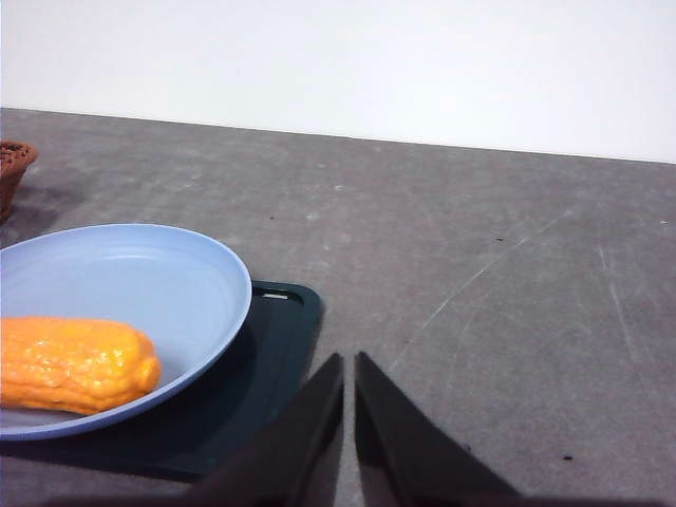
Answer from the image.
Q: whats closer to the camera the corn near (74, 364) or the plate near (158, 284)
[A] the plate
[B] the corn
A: B
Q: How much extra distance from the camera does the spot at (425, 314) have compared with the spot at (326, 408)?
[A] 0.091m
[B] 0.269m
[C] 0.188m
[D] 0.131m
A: B
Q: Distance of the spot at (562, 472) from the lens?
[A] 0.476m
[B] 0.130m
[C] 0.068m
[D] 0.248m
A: D
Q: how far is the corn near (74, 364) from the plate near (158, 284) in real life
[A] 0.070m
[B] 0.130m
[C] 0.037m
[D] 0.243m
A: B
